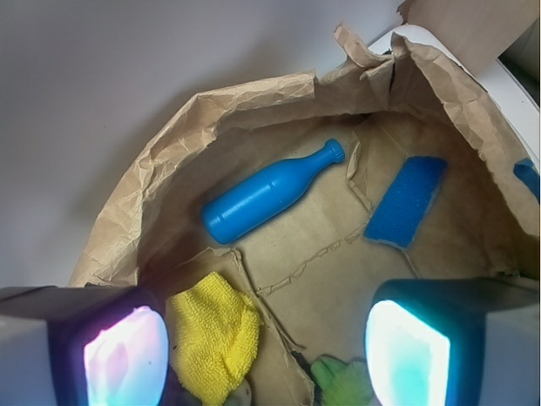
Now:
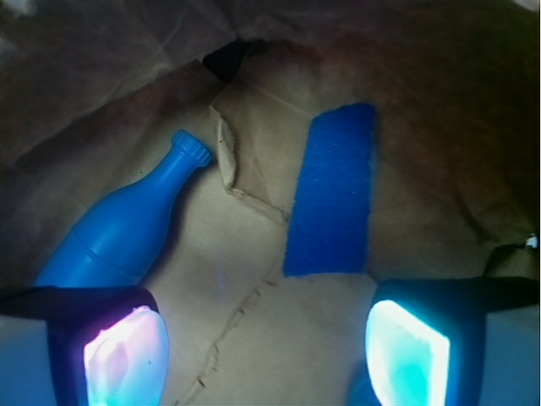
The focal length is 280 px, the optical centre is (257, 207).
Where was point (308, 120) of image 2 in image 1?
[405, 157]
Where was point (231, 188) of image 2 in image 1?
[349, 179]
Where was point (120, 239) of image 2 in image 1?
[284, 185]
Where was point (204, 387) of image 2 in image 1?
[290, 283]
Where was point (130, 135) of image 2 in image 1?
[300, 131]
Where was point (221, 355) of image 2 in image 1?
[305, 269]
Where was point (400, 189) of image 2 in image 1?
[446, 216]
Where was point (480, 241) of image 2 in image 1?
[486, 268]
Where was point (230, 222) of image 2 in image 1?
[337, 199]
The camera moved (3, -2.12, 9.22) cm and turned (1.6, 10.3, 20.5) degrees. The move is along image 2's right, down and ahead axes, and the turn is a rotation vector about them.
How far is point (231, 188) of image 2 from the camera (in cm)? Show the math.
Same point in image 1: (349, 179)
Lens distortion: small
Without the rotation = (349, 179) rotated by (-1.6, -10.3, -20.5) degrees = (283, 167)
Disparity in x = 283 - 231 = 52 px
Pixels from centre = 283 - 257 = 26 px
Depth = (focal length * move right - pixels from centre * move ahead) / disparity = (280 * 3 - 26 * 9.22) / 52 = (840 - 239.72) / 52 = 600.28 / 52 = 11.5 cm
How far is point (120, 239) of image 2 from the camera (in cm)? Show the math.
Same point in image 1: (284, 185)
Lens distortion: small
Without the rotation = (284, 185) rotated by (-1.6, -10.3, -20.5) degrees = (227, 194)
Disparity in x = 227 - 120 = 107 px
Pixels from centre = 227 - 257 = -30 px
Depth = (focal length * move right - pixels from centre * move ahead) / disparity = (280 * 3 - (-30) * 9.22) / 107 = (840 - (-276.6)) / 107 = 1116.6 / 107 = 10.4 cm
